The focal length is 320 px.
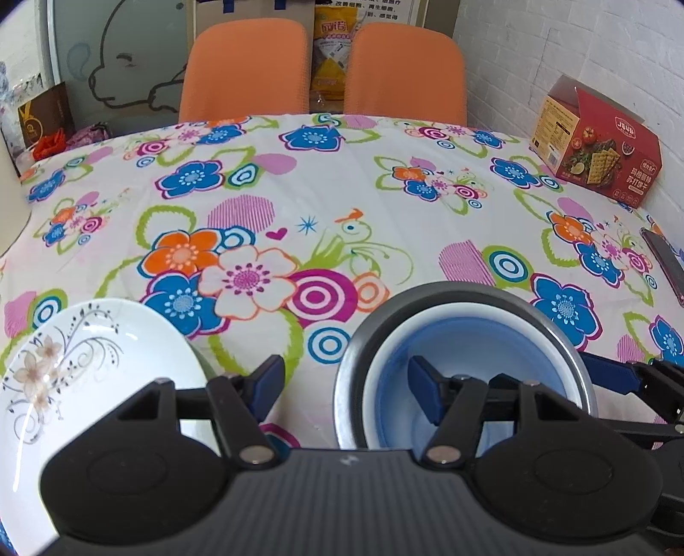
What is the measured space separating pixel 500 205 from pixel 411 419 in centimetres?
27.4

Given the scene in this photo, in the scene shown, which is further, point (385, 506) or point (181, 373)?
point (181, 373)

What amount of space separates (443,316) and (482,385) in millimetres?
61

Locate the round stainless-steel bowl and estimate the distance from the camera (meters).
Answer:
(484, 349), 0.156 meters

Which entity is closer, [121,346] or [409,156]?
[121,346]

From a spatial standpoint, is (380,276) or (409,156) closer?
(380,276)

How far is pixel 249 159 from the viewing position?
13.06 inches

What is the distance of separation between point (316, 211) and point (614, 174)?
1.638 ft

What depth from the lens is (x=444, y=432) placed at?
0.223ft

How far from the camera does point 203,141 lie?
36.2 centimetres

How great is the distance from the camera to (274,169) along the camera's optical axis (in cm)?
32.1

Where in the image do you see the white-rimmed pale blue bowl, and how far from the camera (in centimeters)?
(505, 342), 15.1 centimeters

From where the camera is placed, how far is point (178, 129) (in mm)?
392

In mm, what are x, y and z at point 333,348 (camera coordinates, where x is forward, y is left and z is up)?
(194, 12, -40)

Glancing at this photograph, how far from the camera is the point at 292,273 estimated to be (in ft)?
0.755

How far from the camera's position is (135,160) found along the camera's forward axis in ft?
1.078

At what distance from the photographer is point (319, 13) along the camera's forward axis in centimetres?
85.8

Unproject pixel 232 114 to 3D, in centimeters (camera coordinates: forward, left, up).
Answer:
(73.8, 33.3, 46.6)

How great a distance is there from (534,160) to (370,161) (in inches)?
11.93

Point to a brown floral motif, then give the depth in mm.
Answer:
[86, 355], 141 mm
